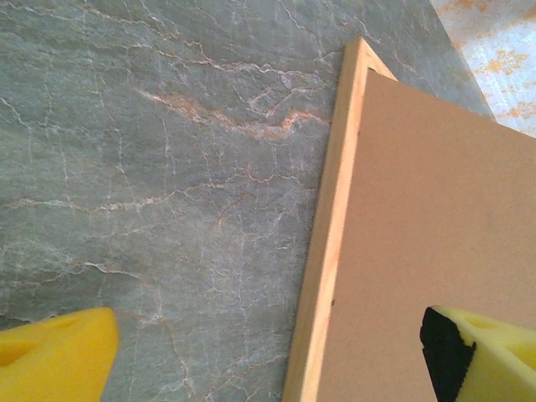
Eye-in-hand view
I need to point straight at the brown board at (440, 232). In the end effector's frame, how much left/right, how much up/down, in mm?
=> Right: 129 mm and down: 56 mm
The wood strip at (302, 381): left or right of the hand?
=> Right
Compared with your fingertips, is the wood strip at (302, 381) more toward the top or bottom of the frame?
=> Bottom
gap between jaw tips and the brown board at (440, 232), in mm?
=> 203 mm
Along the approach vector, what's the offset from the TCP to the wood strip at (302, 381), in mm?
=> 60 mm
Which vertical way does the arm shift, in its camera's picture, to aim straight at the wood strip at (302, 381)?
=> Down
